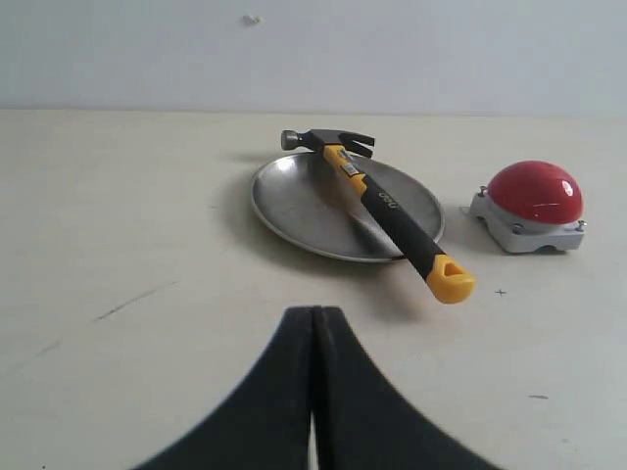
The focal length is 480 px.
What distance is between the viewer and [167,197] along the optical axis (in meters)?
0.483

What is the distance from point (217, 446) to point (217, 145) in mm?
552

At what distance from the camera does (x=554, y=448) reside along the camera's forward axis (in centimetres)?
30.4

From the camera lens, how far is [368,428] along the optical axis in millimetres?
68

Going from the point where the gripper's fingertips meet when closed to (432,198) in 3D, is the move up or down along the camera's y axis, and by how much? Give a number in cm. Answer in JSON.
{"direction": "up", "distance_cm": 4.8}

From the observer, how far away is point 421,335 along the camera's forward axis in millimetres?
369

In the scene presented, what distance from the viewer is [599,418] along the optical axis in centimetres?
32.7

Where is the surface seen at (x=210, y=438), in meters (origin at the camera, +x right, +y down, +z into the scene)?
(-0.014, 0.030, 0.065)

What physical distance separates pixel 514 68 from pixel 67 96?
0.651m

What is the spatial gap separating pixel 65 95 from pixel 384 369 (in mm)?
521

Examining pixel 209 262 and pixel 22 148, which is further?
pixel 22 148

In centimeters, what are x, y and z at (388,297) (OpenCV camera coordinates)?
(6.4, 7.0, 40.1)

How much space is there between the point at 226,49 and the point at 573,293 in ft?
1.604

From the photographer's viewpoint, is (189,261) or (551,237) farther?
(551,237)

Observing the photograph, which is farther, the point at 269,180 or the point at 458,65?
the point at 458,65

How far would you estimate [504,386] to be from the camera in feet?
1.113

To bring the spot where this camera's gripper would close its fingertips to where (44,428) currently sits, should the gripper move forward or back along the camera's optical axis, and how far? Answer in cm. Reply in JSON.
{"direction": "forward", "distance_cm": 15.4}

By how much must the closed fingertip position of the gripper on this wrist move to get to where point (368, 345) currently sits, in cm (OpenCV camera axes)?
(4.0, 6.5, 23.5)

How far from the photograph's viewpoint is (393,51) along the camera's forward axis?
69.6cm

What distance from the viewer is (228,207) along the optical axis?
48.2 centimetres

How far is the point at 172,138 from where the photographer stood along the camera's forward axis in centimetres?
59.2

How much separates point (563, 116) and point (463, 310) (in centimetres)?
60.6

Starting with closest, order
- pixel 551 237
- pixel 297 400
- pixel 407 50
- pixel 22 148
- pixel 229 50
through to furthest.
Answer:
pixel 297 400 → pixel 551 237 → pixel 22 148 → pixel 229 50 → pixel 407 50

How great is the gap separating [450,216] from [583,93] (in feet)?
1.611

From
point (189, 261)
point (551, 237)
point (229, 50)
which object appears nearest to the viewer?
point (189, 261)

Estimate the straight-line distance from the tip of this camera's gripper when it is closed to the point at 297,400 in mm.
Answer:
44

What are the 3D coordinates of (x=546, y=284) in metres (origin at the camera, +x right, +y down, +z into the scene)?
(0.213, 0.065, 0.443)
